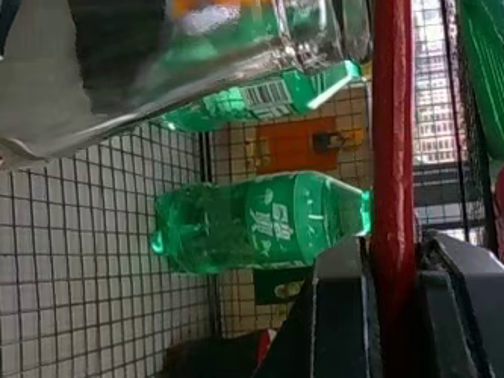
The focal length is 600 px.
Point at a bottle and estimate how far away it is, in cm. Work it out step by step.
Position in the image: (274, 221)
Opposite edges: (257, 177), (264, 268)
Apparent size = √((264 − 257)² + (268 − 177)²) = 91 px
Physical size ≈ 5.7 cm
Distance = focal length × physical size / apparent size = 600 × 5.7 / 91 = 37.6 cm
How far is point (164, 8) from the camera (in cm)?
10.4
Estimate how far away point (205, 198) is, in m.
0.377
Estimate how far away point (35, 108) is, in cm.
10.7
